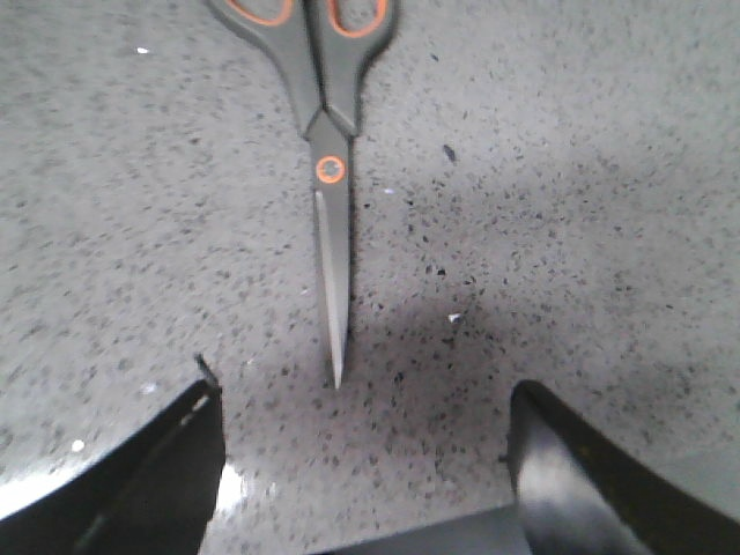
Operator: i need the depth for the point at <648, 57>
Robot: roughly 10.0 inches
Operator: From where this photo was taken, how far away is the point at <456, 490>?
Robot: roughly 8.3 inches
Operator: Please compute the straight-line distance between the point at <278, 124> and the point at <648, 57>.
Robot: roughly 6.5 inches
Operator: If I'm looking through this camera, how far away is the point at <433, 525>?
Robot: roughly 8.2 inches
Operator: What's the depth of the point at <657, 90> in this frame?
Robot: roughly 9.9 inches
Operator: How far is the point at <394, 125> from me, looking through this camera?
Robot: roughly 9.3 inches
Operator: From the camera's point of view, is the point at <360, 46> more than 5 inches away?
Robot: yes
